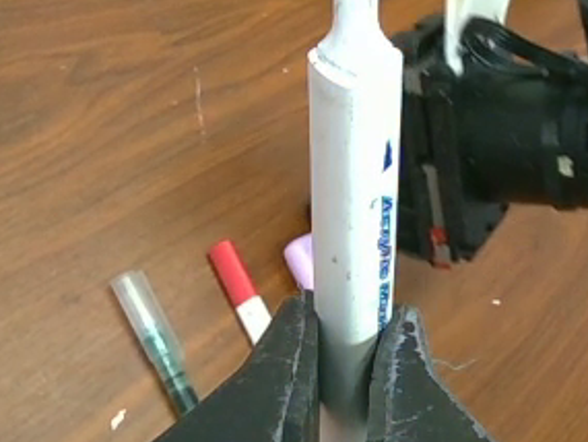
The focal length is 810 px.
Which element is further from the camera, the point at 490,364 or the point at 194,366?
the point at 490,364

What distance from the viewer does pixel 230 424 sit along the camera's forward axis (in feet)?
0.297

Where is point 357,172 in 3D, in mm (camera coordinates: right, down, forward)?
(9, -6, 106)

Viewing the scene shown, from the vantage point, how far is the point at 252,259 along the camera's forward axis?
0.396 metres

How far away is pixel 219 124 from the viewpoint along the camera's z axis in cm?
41.9

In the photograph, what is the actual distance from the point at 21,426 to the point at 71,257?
7.3 cm

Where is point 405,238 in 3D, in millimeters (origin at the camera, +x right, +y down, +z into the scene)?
(52, 8, 371)

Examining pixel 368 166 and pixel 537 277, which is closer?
pixel 368 166

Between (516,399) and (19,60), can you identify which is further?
(516,399)

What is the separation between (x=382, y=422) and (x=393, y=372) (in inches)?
0.59

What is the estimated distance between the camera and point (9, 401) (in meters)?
0.329

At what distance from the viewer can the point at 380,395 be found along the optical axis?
0.098 m

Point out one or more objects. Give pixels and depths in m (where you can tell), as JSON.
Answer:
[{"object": "tabletop", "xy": [34, 160], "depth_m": 0.373}, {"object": "white pen", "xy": [353, 180], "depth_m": 0.106}, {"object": "dark pen", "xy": [151, 335], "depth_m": 0.353}, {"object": "pink marker", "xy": [302, 253]}, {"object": "red-capped pen", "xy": [234, 279], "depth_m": 0.378}]

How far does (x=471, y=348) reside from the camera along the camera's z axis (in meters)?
0.425

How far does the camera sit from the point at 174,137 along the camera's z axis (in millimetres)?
406

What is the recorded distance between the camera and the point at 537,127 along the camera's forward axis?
11.82 inches

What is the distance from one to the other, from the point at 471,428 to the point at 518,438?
35.4cm

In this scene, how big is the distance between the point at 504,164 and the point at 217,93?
0.568 ft
